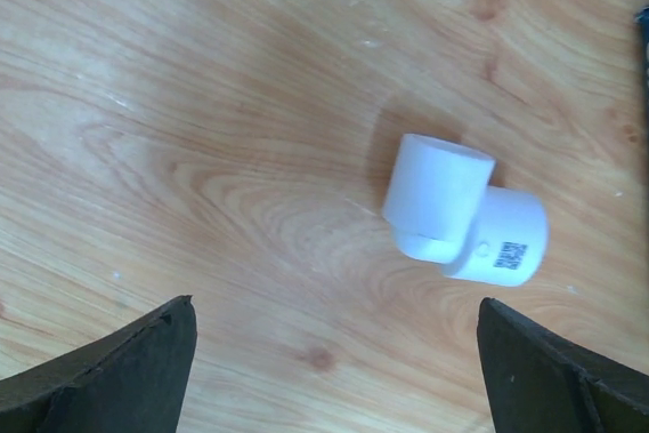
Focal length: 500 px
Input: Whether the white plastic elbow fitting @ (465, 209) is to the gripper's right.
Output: yes
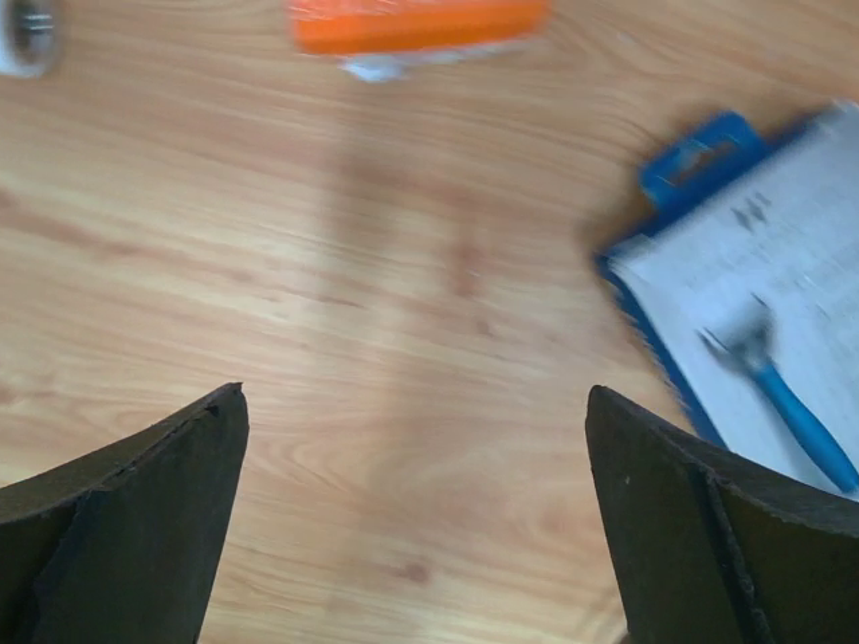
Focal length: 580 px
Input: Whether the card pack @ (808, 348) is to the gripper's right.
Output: yes
